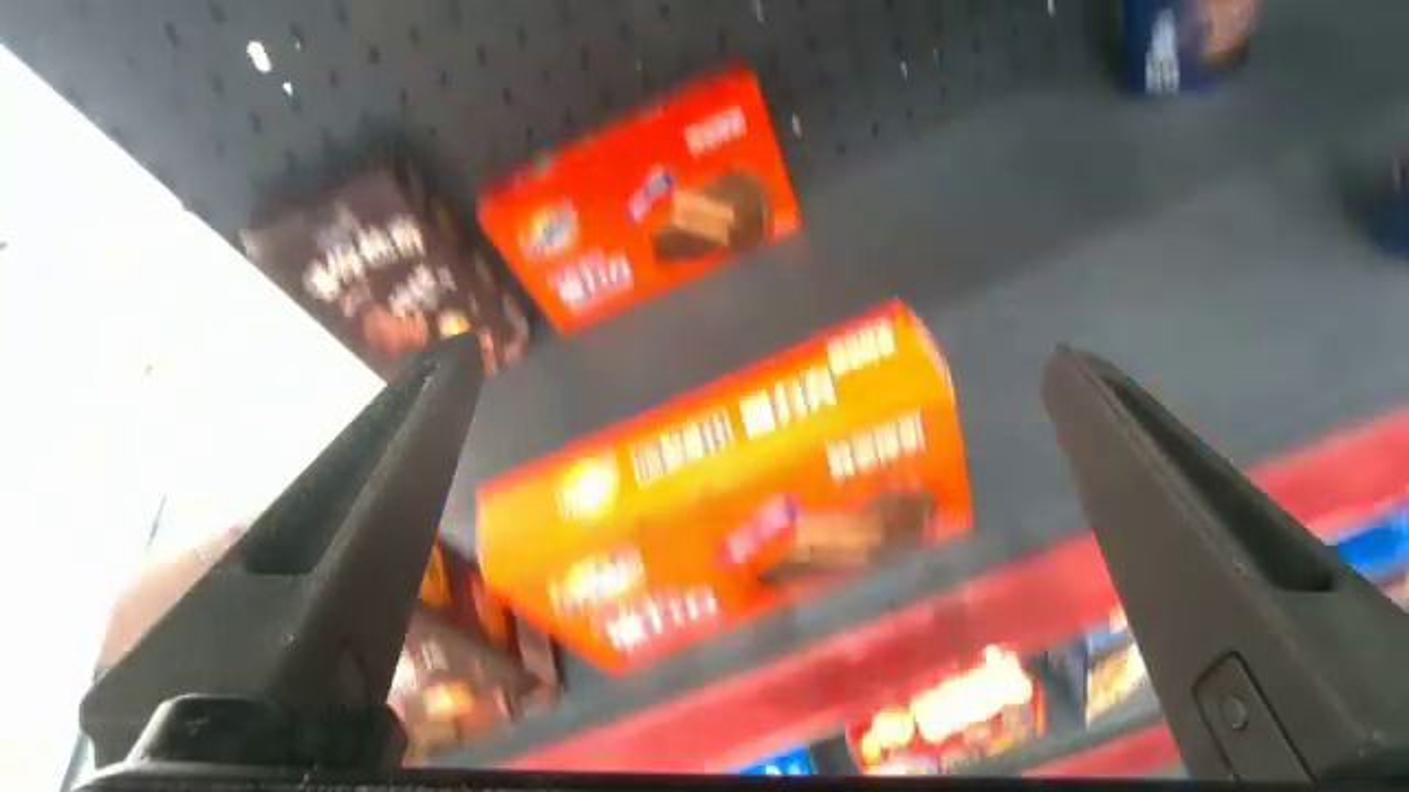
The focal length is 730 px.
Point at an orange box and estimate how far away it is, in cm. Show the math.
Location: (628, 212)
Edges: (512, 266), (776, 140)
Apparent span = √((776 − 512)² + (266 − 140)²) = 293 px
Real span ≈ 16.3 cm
Depth = focal length × real span / apparent span = 730 × 16.3 / 293 = 40.6 cm
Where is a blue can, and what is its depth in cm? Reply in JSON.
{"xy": [1185, 36], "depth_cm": 38.6}
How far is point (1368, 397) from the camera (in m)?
0.28
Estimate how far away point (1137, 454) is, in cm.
9.7
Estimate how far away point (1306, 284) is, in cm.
31.4
